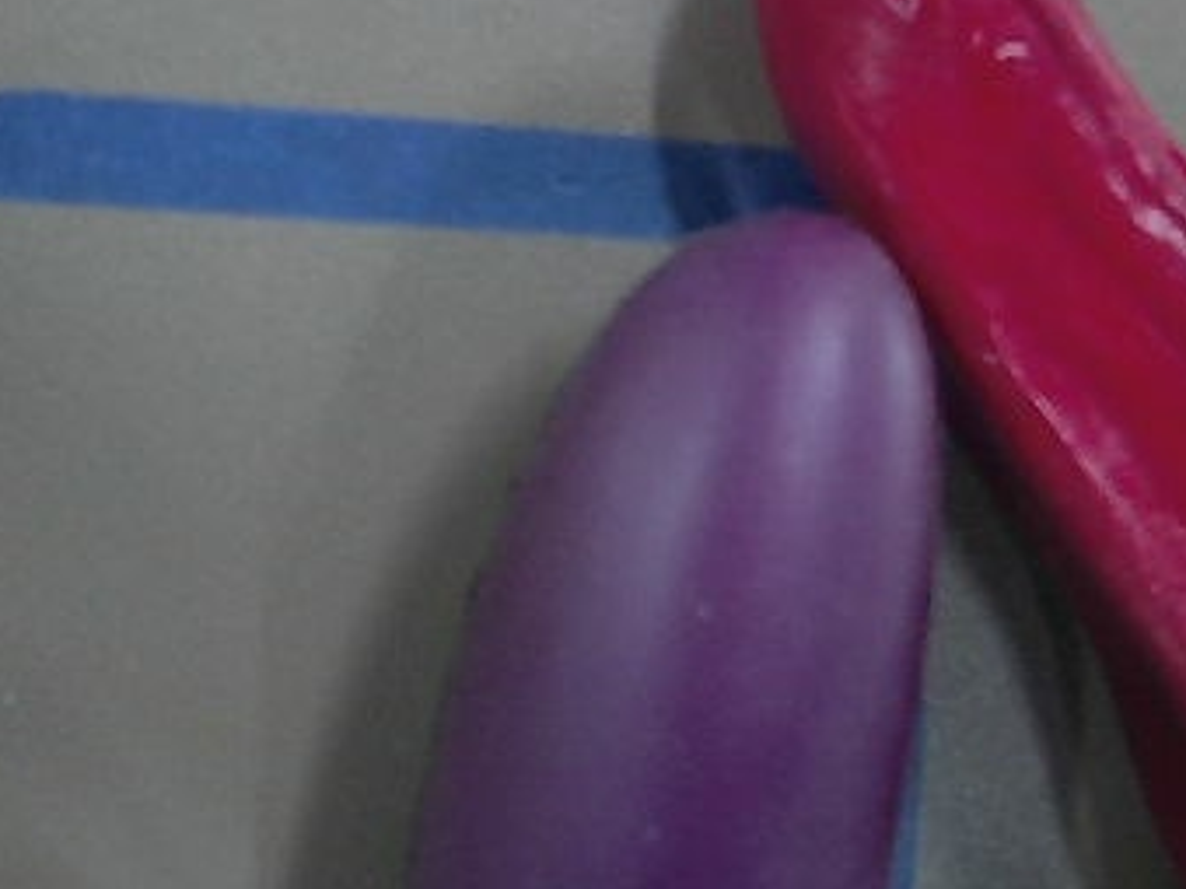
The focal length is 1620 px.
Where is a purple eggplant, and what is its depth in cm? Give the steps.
Pixel: (680, 712)
Edge pixels: (452, 688), (907, 746)
Span in pixels = sqrt((907 - 452)**2 + (746 - 688)**2) = 459 px
True span ~ 3.9 cm
Distance = focal length * true span / span in pixels = 1620 * 3.9 / 459 = 13.8 cm
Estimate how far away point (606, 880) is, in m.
0.131
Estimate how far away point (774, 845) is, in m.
0.132
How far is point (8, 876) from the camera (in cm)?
14.9
